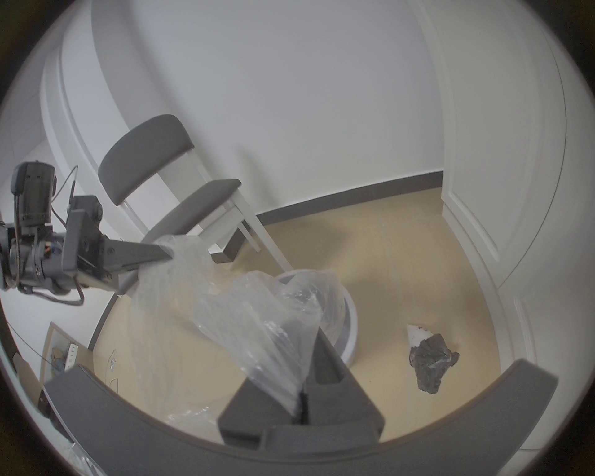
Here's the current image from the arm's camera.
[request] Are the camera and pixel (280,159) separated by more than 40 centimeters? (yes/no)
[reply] yes
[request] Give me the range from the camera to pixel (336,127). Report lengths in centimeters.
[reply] 57.0 centimeters, roughly.
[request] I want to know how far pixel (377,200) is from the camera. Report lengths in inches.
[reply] The camera is 30.0 inches from pixel (377,200).
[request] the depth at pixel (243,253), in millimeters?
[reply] About 906 millimeters from the camera.
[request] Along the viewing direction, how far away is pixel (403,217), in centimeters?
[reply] Close to 61.5 centimeters.
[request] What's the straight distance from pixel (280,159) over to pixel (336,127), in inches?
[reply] The distance is about 11.6 inches.
